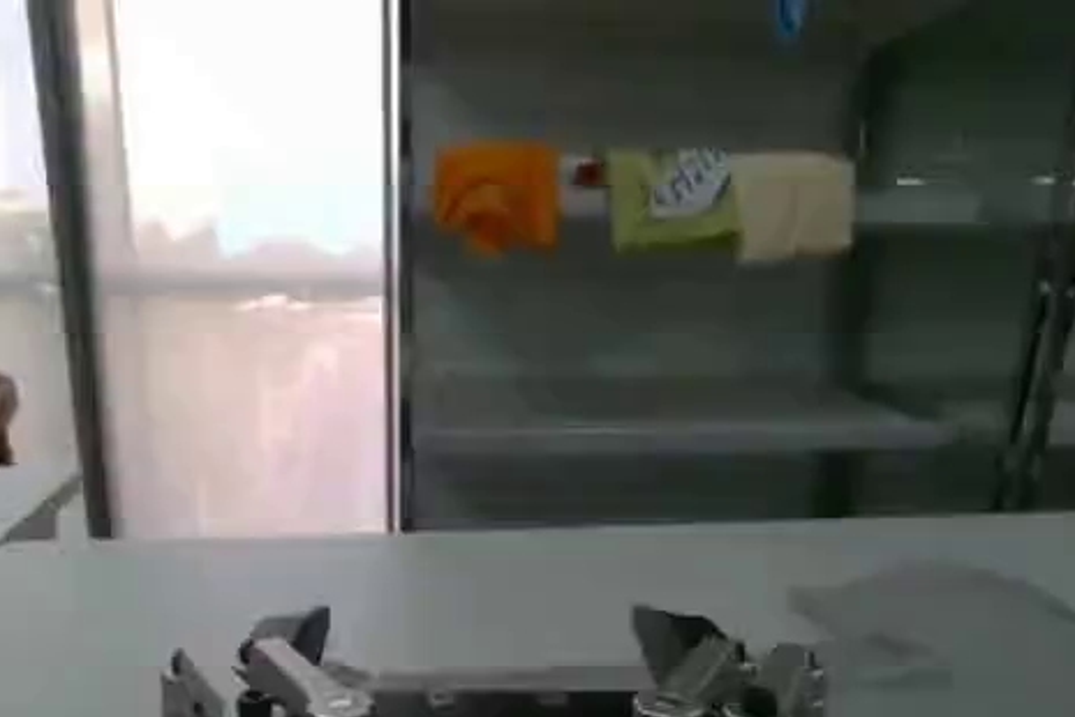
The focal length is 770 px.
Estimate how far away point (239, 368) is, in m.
1.731
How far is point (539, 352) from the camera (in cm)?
153.8
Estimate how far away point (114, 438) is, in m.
1.766
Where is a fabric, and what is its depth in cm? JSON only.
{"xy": [493, 176], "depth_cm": 108.1}
